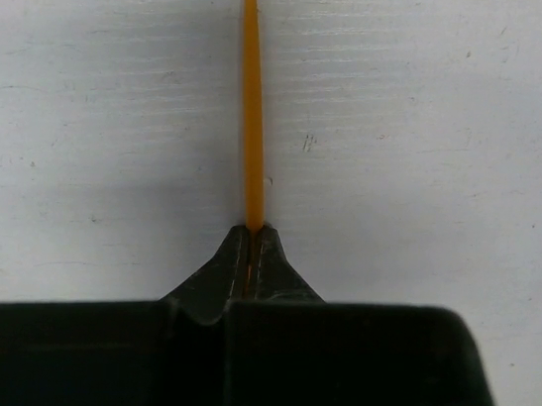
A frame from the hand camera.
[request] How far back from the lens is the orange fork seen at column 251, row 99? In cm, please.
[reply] 12.4 cm.
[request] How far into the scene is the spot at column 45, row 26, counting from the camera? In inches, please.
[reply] The depth is 4.2 in.
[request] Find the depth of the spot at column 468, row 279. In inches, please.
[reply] Depth: 6.8 in.
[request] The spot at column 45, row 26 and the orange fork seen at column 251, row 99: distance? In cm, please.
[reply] approx 6.2 cm
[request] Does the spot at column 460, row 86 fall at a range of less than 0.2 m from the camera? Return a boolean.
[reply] True
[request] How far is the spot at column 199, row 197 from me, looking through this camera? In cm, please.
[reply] Its depth is about 14.1 cm.
